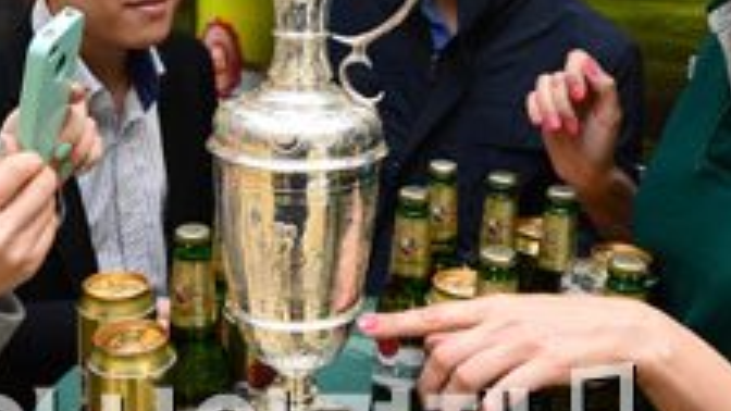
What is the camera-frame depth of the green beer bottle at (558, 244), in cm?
113.9
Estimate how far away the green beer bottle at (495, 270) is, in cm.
104.9
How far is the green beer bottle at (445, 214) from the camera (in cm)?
120.1
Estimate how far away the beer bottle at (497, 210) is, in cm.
115.4
